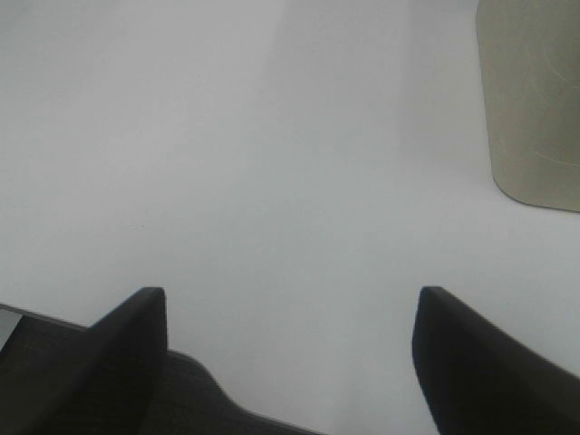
Operator: Where along the depth axis is the beige box @ (535, 101), counting from the camera? Reply in plain English.
Robot: The range from the camera to the beige box @ (535, 101) is 34.5 cm.
Operator: How far off is the spot at pixel (537, 67) from whoever took this picture? Reply in plain English.
Robot: The scene depth at the spot at pixel (537, 67) is 33.9 cm.
Operator: Measure the straight-line distance from the beige box @ (535, 101) to the spot at pixel (323, 130). Reply in plain English.
Robot: The 3D distance between the beige box @ (535, 101) and the spot at pixel (323, 130) comes to 18.2 cm.
Operator: Camera-to-spot at pixel (284, 66) range? Reply in plain English.
Robot: From the viewpoint of this photo, the spot at pixel (284, 66) is 50.0 cm away.
Operator: Estimate the distance from the camera to the spot at pixel (323, 130). Reply in plain English.
Robot: The picture puts the spot at pixel (323, 130) at a depth of 44.7 cm.
Operator: How far away from the viewer does the spot at pixel (490, 255) sit? Reply in plain English.
Robot: The z-distance from the camera to the spot at pixel (490, 255) is 36.8 cm.
Operator: What's the z-distance of the spot at pixel (66, 294) from the camera? Reply in plain English.
Robot: From the lens, the spot at pixel (66, 294) is about 34.8 cm away.
